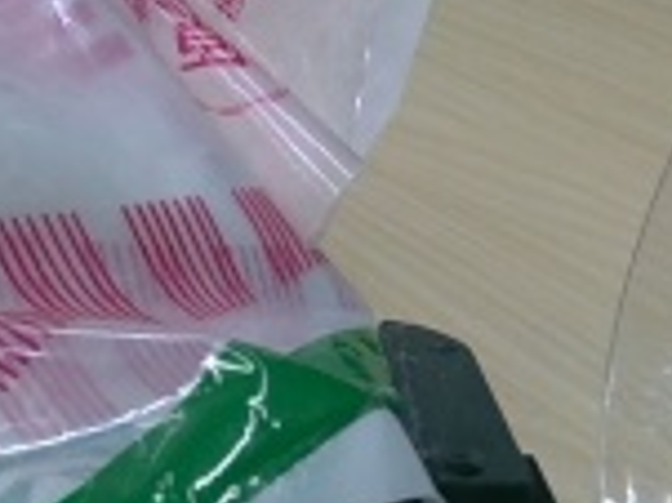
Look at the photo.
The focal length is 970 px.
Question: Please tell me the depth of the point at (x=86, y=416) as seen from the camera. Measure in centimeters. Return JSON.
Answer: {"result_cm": 7.7}

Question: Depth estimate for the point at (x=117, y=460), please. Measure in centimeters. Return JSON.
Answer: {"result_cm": 7.4}

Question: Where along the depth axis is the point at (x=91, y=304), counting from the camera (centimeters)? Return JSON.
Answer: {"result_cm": 8.5}

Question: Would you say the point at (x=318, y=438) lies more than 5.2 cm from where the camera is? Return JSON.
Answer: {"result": true}

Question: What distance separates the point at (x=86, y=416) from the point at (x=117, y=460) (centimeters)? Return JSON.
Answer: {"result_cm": 0.5}

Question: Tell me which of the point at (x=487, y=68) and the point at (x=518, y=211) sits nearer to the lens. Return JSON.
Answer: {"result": "point at (x=518, y=211)"}

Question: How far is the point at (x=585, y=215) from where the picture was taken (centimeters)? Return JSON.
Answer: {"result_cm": 36.4}

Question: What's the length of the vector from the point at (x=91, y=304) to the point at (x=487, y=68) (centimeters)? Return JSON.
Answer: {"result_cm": 39.4}

